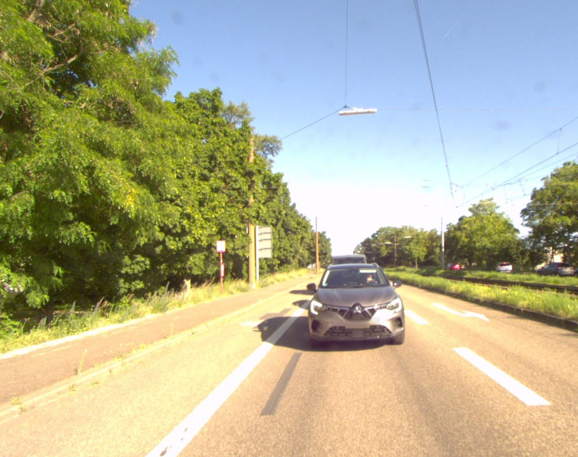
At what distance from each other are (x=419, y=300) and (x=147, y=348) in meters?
12.0

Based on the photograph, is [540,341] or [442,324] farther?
[442,324]

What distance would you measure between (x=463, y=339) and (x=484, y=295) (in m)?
7.09

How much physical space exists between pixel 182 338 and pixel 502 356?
6965 millimetres

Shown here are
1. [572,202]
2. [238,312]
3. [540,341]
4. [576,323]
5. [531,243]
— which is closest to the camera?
[540,341]

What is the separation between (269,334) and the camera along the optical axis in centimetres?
968

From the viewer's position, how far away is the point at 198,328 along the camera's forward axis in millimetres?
10880

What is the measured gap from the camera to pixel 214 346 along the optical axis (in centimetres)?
855

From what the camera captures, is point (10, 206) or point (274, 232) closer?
point (10, 206)

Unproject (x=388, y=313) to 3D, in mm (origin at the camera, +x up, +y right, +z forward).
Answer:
(-1502, 1780, 6571)

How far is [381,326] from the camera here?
20.9ft

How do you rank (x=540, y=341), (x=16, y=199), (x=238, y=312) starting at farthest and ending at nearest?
(x=238, y=312)
(x=16, y=199)
(x=540, y=341)

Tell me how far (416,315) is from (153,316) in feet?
29.4

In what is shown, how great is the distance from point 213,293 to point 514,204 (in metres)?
22.1

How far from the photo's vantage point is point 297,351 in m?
7.50

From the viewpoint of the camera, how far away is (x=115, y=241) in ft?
39.7

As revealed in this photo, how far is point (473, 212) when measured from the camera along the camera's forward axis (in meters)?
68.1

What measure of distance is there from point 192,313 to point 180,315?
0.56 m

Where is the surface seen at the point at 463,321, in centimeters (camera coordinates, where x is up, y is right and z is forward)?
(-258, 493, 1010)

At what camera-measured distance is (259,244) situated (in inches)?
1279

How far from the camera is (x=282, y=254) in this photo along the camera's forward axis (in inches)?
1861

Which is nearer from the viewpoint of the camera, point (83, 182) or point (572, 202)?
point (83, 182)

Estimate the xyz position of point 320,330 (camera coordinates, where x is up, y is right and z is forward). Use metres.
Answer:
(-1.76, 0.58, 6.51)
